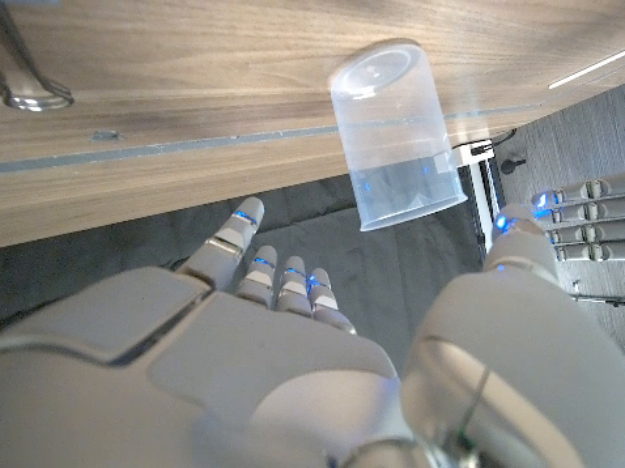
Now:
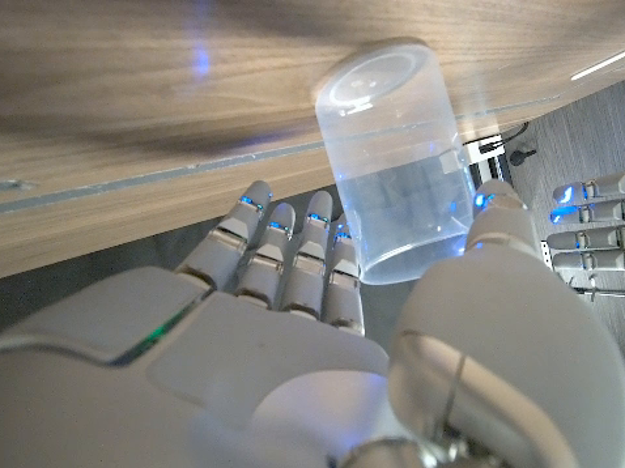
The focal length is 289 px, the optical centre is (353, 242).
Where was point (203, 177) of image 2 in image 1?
[237, 149]
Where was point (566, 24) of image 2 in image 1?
[535, 38]
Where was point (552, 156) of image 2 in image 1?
[541, 166]
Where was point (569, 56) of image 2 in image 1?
[543, 66]
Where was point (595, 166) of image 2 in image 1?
[580, 176]
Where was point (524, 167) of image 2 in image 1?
[514, 176]
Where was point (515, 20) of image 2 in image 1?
[494, 32]
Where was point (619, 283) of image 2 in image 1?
[600, 289]
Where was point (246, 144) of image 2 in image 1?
[280, 120]
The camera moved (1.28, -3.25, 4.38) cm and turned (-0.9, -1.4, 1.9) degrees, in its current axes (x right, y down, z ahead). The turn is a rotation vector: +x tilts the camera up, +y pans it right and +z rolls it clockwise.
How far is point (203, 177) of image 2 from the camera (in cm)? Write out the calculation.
Same point in image 1: (237, 149)
Lens distortion: small, but non-square pixels can throw off triangulation
Estimated depth ~ 22.2 cm
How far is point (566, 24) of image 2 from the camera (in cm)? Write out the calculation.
Same point in image 1: (535, 38)
Lens distortion: small, but non-square pixels can throw off triangulation
Estimated depth ~ 17.6 cm
